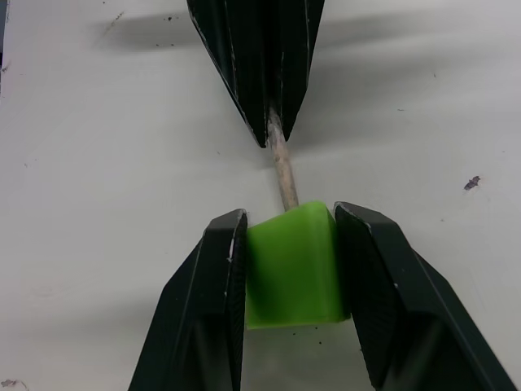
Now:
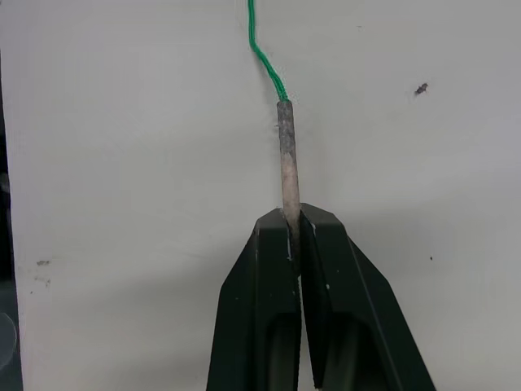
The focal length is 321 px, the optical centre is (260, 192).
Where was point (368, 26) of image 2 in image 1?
[410, 104]
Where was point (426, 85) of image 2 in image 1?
[477, 178]
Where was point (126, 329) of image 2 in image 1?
out of view
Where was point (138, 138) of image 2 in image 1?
[138, 228]
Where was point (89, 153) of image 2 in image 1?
[80, 242]
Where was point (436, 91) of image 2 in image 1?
[491, 184]
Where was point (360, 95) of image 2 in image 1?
[399, 189]
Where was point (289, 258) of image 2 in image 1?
on the gripper
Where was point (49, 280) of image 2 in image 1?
out of view
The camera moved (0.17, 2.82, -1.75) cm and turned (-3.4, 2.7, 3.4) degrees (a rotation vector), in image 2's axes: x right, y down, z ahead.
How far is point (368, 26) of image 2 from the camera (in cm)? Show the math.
Same point in image 1: (410, 104)
Lens distortion: small
Corrected for the turn = (410, 104) rotated by (3.4, -2.7, -3.4) degrees = (389, 77)
Shift in y = 77 - 26 = 51 px
Pixels from centre = 77 - 192 = -115 px
Depth = (focal length * move down - pixels from centre * move ahead) / shift = (321 * 2.82 - (-115) * (-1.75)) / 51 = (905.22 - 201.25) / 51 = 703.97 / 51 = 13.8 cm
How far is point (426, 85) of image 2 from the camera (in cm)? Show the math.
Same point in image 1: (477, 178)
Lens distortion: small
Corrected for the turn = (477, 178) rotated by (3.4, -2.7, -3.4) degrees = (455, 147)
Shift in y = 147 - 85 = 62 px
Pixels from centre = 147 - 192 = -45 px
Depth = (focal length * move down - pixels from centre * move ahead) / shift = (321 * 2.82 - (-45) * (-1.75)) / 62 = (905.22 - 78.75) / 62 = 826.47 / 62 = 13.3 cm
